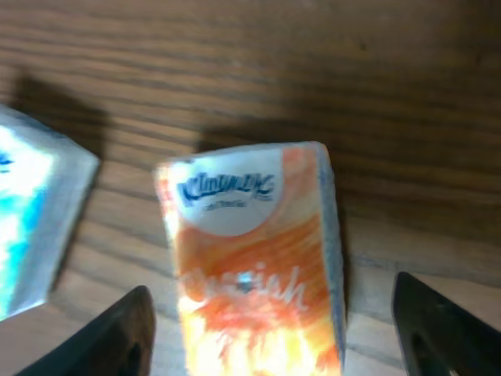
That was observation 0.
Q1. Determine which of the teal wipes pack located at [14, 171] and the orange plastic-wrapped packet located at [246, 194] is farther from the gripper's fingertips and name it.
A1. the teal wipes pack

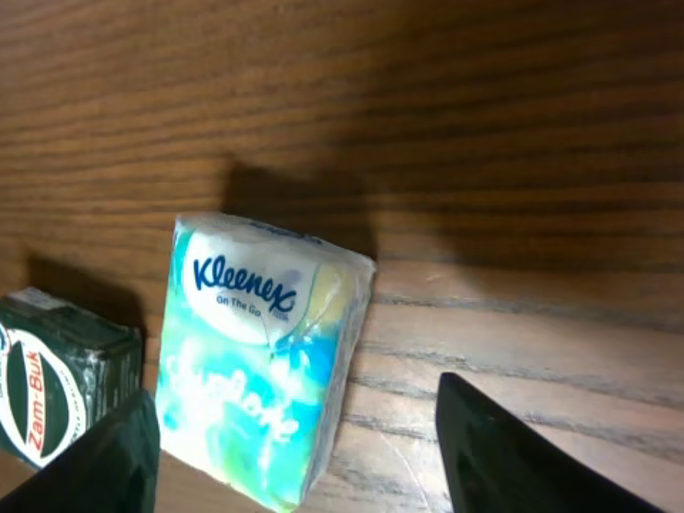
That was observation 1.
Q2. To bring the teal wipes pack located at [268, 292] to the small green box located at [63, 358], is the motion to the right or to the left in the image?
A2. left

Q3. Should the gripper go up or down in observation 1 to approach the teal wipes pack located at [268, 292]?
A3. up

